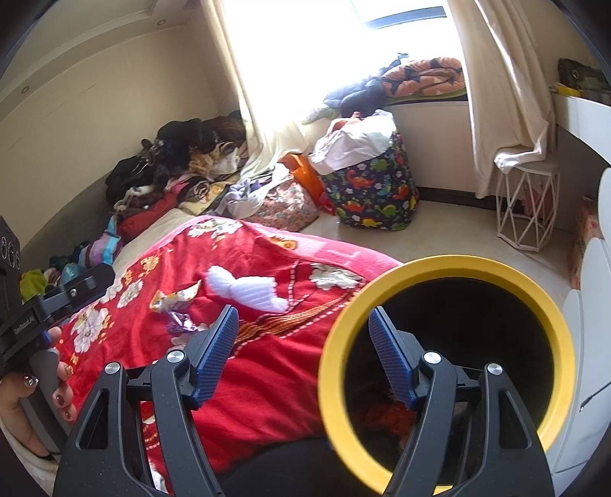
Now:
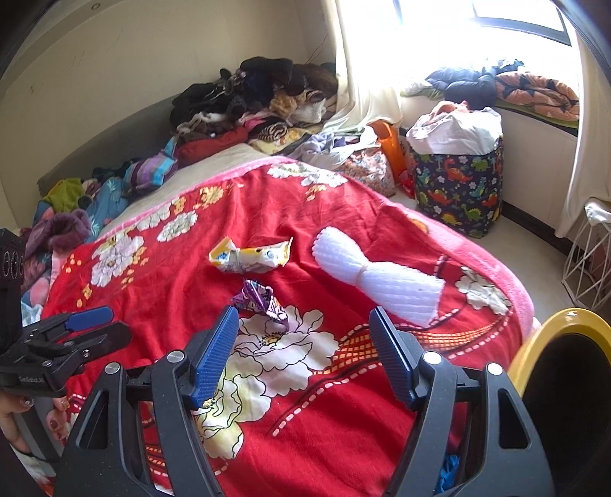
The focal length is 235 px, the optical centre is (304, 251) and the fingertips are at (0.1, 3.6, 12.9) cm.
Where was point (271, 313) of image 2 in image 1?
[188, 329]
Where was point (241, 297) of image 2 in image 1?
[171, 324]
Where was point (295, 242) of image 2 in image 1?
[203, 282]
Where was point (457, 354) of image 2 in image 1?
[306, 325]
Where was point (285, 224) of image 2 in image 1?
[196, 271]
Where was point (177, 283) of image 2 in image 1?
[134, 328]
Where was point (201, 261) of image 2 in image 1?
[147, 311]
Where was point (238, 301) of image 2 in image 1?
[170, 327]
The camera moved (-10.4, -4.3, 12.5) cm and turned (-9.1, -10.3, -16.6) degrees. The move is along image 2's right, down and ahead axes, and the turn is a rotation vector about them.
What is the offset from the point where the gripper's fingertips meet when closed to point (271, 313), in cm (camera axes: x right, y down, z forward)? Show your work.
In image 1: (188, 329)
Lens distortion: too large to triangulate
Estimated depth ≈ 22.3 cm
Right of the camera ≈ -3.2 cm
Down from the camera ≈ 6.1 cm
Offset = (right, down, depth) − fingertips = (-3.2, 6.1, 22.3) − (0.1, 3.6, 12.9) = (-3.3, 2.5, 9.4) cm
Between the fingers? no
